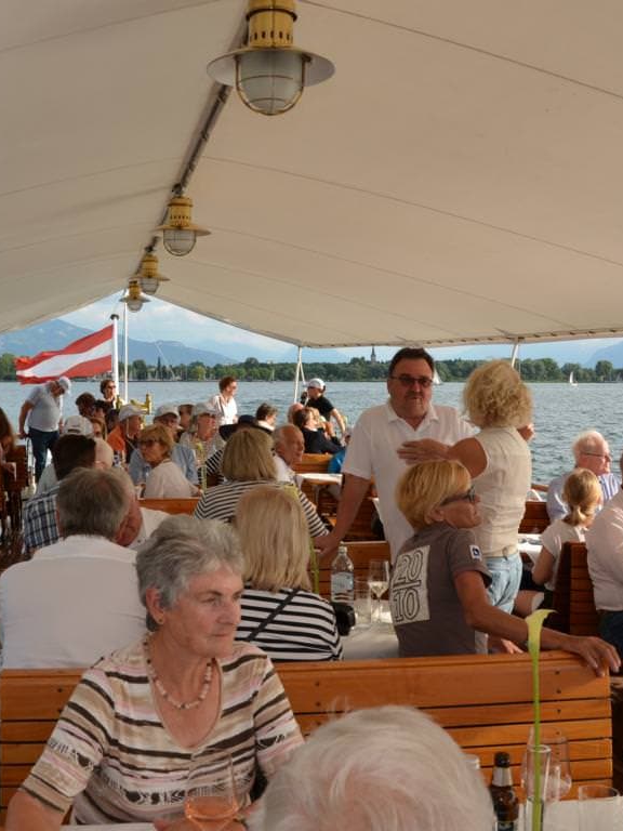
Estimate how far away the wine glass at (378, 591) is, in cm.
373.0
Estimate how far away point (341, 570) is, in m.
3.760
